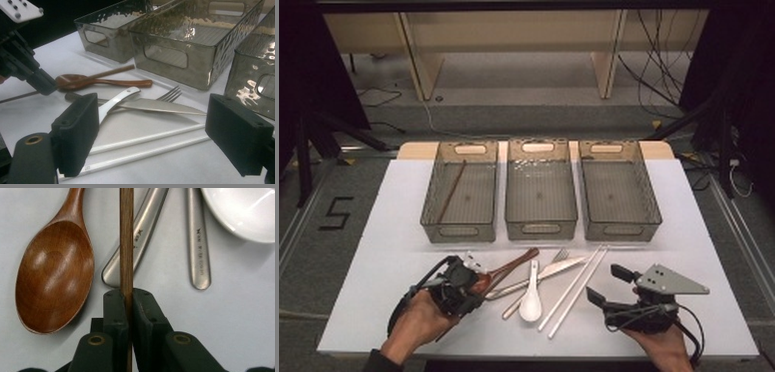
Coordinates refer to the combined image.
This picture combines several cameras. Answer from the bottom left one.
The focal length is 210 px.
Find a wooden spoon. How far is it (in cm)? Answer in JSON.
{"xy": [54, 274], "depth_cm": 12.3}
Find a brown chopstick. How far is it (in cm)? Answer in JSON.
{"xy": [127, 234], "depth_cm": 9.0}
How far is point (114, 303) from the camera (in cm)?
8.6
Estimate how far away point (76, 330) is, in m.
0.127
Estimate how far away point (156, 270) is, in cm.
13.4
